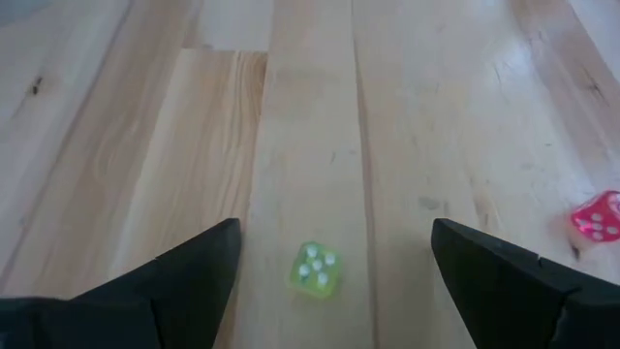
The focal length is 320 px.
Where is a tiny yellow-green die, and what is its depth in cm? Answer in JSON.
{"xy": [315, 269], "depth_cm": 10.0}
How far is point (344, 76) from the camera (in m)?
0.152
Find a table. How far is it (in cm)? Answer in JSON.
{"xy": [194, 145], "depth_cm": 12.9}
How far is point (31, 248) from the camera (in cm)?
10.6
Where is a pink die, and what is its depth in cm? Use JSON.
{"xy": [597, 214], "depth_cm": 11.1}
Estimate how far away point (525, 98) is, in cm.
15.0
